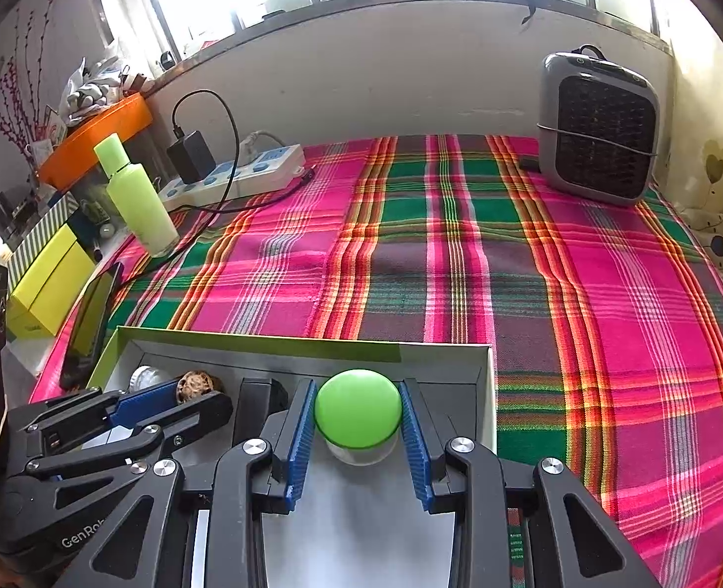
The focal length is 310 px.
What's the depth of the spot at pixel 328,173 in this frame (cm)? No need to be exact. About 32 centimeters.
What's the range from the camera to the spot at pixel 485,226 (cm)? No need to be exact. About 21 centimeters.
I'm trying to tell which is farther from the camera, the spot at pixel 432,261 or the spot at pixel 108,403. The spot at pixel 432,261.
